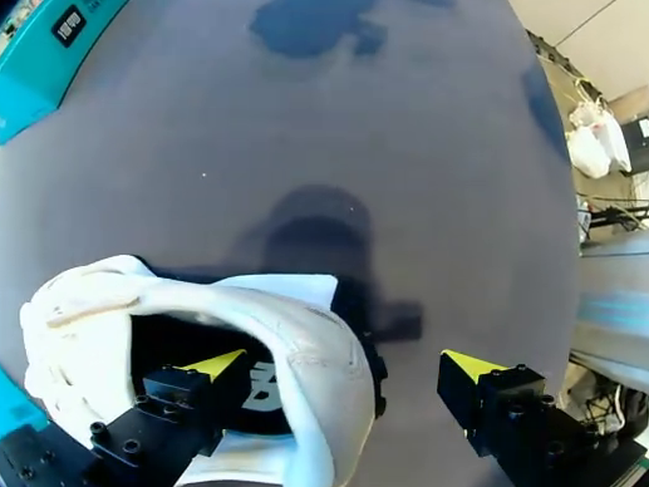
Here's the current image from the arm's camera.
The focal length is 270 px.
Q1. Let me know the depth of the surface at (x=458, y=99). In cm, please. Just the number.
A1. 19.0

Q2. Distance of the surface at (x=362, y=157) from the lens in cm? Just the number.
A2. 18.1

Q3. Depth check: is the surface at (x=423, y=207) in front of the surface at (x=193, y=303) from the camera's point of view? Yes or no?
A3. No.

Q4. Could you tell me how far apart the surface at (x=423, y=207) and the surface at (x=324, y=283) really are in cm? Just the number.
A4. 8.9

Q5. Depth to the surface at (x=324, y=283), please. In cm, please. Just the number.
A5. 16.0

